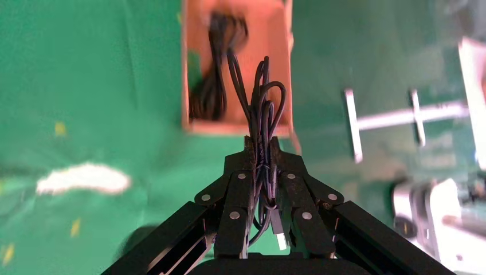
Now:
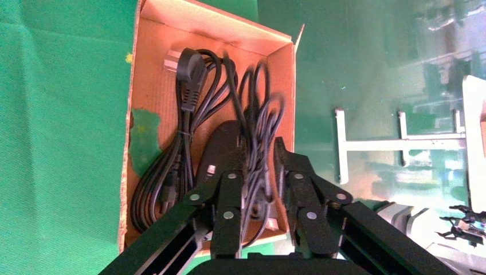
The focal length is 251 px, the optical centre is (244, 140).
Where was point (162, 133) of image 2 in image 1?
[203, 66]
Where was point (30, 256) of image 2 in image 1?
[132, 128]
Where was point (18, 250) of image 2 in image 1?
[126, 123]
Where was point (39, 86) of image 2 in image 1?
[129, 32]
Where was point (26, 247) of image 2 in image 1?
[130, 123]
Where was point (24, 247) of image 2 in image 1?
[129, 123]
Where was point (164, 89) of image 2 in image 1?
[199, 37]
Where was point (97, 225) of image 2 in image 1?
[165, 117]
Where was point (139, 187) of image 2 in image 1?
[188, 95]
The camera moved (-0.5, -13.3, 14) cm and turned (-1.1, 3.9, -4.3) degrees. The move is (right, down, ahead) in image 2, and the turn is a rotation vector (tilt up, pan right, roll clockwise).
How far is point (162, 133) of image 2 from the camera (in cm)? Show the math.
Match in image 1: (203, 66)
Lens distortion: small
With the camera's turn undone = (203, 66) rotated by (1.1, -3.9, 4.3) degrees = (191, 56)
Shift in y = 56 - 133 = -77 px
Pixels from centre = 56 - 140 = -84 px
Depth = (focal length * move down - pixels from centre * move ahead) / shift = (251 * (-13.3) - (-84) * 14) / (-77) = (-3338.3 - (-1176)) / (-77) = -2162.3 / (-77) = 28.1 cm
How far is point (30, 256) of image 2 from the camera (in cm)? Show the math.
Match in image 1: (132, 128)
Lens distortion: small
With the camera's turn undone = (132, 128) rotated by (1.1, -3.9, 4.3) degrees = (112, 113)
Shift in y = 113 - 256 = -143 px
Pixels from centre = 113 - 140 = -27 px
Depth = (focal length * move down - pixels from centre * move ahead) / shift = (251 * (-13.3) - (-27) * 14) / (-143) = (-3338.3 - (-378)) / (-143) = -2960.3 / (-143) = 20.7 cm
